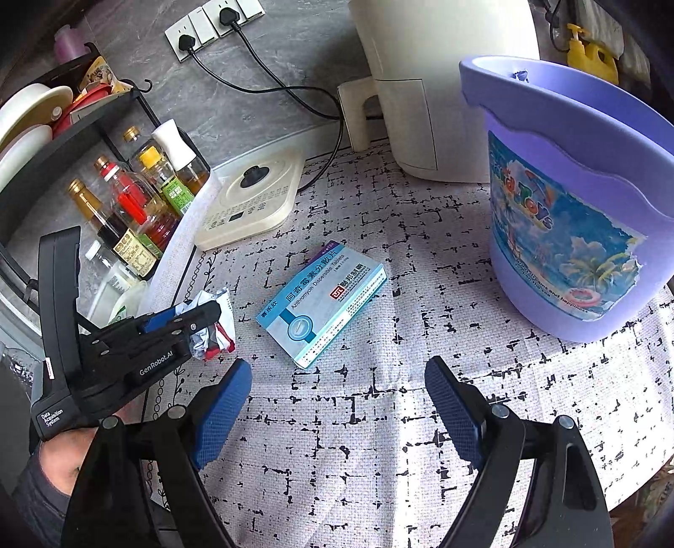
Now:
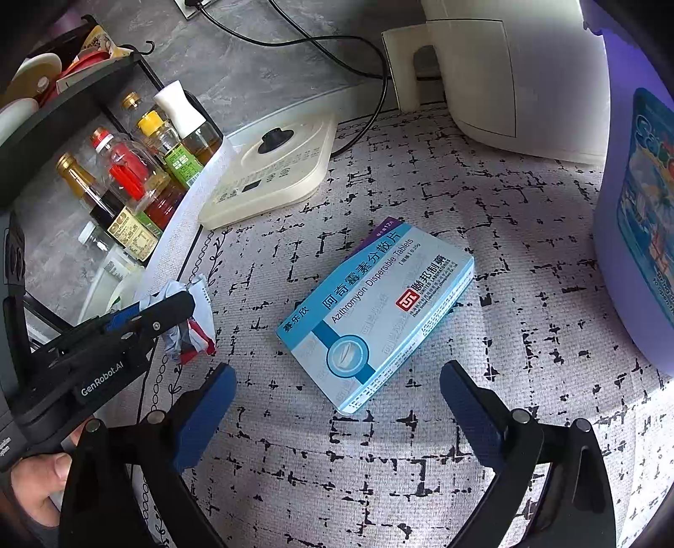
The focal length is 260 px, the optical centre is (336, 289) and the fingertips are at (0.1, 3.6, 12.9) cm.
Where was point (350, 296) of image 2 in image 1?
[303, 292]
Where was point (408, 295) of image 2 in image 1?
[337, 289]
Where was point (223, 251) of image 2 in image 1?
[215, 267]
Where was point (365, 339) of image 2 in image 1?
[311, 317]
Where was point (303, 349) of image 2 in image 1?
[273, 326]
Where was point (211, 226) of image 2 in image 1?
[204, 248]
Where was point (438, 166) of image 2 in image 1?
[377, 198]
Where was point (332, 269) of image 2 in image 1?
[293, 276]
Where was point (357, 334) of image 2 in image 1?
[306, 315]
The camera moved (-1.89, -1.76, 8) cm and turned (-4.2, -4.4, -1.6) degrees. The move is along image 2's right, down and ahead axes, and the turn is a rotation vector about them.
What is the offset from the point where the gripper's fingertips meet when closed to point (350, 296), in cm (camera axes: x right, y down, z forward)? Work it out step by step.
In image 1: (303, 292)
Lens distortion: small
With the camera's turn undone = (303, 292) rotated by (4.2, 4.4, 1.6) degrees = (323, 272)
Disparity in x = 323 - 350 = -27 px
Pixels from centre = 323 - 336 = -13 px
Depth = (focal length × move right - pixels from centre × move ahead) / disparity = (260 × (-1.89) - (-13) × 8) / (-27) = (-491.4 - (-104)) / (-27) = -387.4 / (-27) = 14.3 cm
Right of the camera = (x - centre x) × depth / focal length = (350 - 336) × 14.3 / 260 = 0.8 cm
Down from the camera = (y - centre y) × depth / focal length = (296 - 289) × 14.3 / 260 = 0.4 cm
Offset = (right, down, depth) - fingertips = (0.8, 0.4, 14.3) - (0.1, 3.6, 12.9) = (0.7, -3.2, 1.4) cm
Between the fingers? no
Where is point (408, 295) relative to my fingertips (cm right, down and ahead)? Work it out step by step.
In image 1: (337, 289)
Lens distortion: small
With the camera's turn undone = (337, 289) rotated by (4.2, 4.4, 1.6) degrees = (357, 270)
Disparity in x = 357 - 408 = -51 px
Pixels from centre = 357 - 336 = 21 px
Depth = (focal length × move right - pixels from centre × move ahead) / disparity = (260 × (-1.89) - 21 × 8) / (-51) = (-491.4 - 168) / (-51) = -659.4 / (-51) = 12.9 cm
Right of the camera = (x - centre x) × depth / focal length = (408 - 336) × 12.9 / 260 = 3.6 cm
Down from the camera = (y - centre y) × depth / focal length = (295 - 289) × 12.9 / 260 = 0.3 cm
Offset = (right, down, depth) - fingertips = (3.6, 0.3, 12.9) - (0.1, 3.6, 12.9) = (3.5, -3.3, 0.0) cm
Between the fingers? no
